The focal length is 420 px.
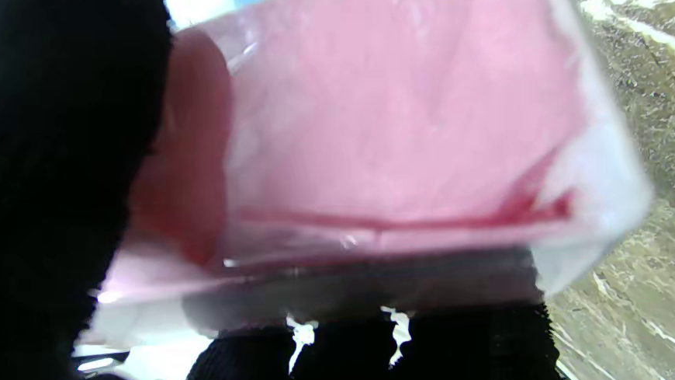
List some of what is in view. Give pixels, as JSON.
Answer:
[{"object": "bottle", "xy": [406, 117]}]

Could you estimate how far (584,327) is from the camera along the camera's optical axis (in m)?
0.39

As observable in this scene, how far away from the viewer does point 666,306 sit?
27.6cm

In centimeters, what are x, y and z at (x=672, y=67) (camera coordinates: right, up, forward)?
(13.7, 5.0, 19.0)

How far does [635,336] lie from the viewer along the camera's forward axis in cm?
32.5

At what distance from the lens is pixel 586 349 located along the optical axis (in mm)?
404

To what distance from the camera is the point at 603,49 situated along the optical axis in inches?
8.43

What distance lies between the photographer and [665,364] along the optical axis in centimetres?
31.1

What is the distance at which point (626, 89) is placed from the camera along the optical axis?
0.705 feet

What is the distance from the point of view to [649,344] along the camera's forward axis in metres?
0.32

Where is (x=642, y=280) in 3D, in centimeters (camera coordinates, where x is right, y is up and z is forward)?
(19.1, -5.8, 28.3)
